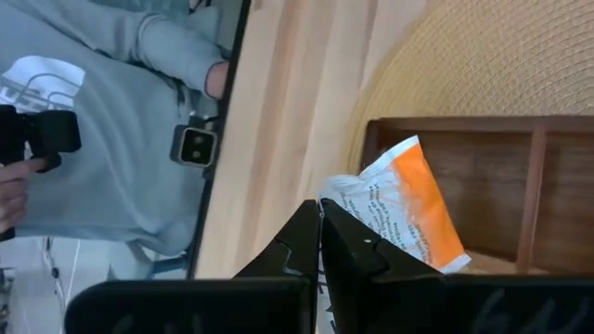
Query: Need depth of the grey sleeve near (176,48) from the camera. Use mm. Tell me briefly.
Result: 606 mm, roughly.
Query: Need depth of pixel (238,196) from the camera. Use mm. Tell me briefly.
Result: 351 mm, roughly.
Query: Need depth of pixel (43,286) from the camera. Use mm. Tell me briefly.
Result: 3465 mm, roughly.
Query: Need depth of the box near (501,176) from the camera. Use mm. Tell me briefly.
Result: 182 mm, roughly.
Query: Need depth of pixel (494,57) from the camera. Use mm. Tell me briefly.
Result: 199 mm, roughly.
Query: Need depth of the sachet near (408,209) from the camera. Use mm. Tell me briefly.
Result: 139 mm, roughly.
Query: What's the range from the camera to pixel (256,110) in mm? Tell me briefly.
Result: That's 351 mm.
